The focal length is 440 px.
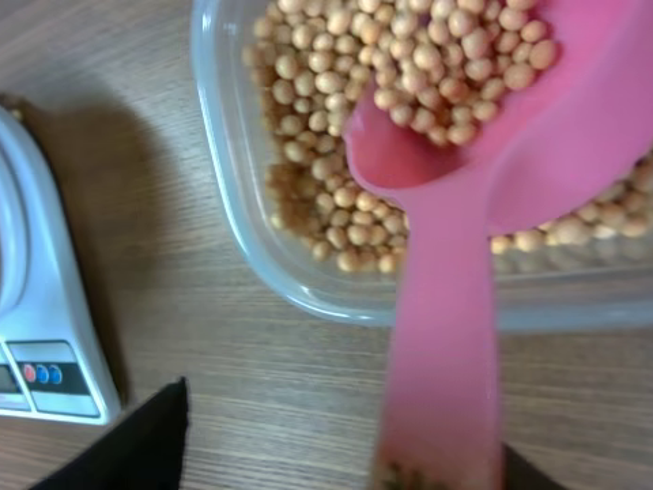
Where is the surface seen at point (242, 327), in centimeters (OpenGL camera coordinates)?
(-4.4, -4.3, -22.7)

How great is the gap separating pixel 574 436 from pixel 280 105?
0.17m

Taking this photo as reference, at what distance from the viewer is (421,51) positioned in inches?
4.44

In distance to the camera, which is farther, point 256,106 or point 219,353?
point 219,353

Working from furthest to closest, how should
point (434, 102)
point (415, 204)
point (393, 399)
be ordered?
point (434, 102)
point (415, 204)
point (393, 399)

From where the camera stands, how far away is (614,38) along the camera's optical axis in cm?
8.3

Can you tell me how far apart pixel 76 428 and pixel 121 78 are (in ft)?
0.80

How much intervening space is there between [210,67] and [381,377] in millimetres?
148

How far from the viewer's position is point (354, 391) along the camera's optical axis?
210mm

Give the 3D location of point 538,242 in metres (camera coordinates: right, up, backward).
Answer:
(0.058, 0.001, -0.123)

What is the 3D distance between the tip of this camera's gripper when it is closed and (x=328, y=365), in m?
0.12

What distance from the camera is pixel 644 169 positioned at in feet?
0.39

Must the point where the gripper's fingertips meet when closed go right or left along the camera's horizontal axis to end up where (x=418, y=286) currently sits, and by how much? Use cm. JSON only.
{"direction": "right", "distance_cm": 2.0}

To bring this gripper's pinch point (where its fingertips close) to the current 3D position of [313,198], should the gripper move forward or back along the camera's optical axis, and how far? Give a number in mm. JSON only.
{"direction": "forward", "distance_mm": 41}

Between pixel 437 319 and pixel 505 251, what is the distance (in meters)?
0.07

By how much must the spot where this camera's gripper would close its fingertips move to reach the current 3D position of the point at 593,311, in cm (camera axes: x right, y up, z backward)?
(6.5, 2.0, -0.6)

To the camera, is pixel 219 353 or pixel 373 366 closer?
pixel 373 366

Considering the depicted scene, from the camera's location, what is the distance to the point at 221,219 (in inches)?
8.63

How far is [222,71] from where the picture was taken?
12.4cm

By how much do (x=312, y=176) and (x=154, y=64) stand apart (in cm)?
13.4

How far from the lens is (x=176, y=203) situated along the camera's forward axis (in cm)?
22.9

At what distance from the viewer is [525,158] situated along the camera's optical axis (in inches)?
3.55

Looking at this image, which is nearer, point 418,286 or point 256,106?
point 418,286

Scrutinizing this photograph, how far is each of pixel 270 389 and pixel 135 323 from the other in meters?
0.10

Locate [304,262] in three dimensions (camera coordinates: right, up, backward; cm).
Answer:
(-0.7, -0.5, -12.8)

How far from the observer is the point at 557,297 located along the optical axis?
105 millimetres

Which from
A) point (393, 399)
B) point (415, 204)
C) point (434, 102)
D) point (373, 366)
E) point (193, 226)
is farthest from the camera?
point (193, 226)
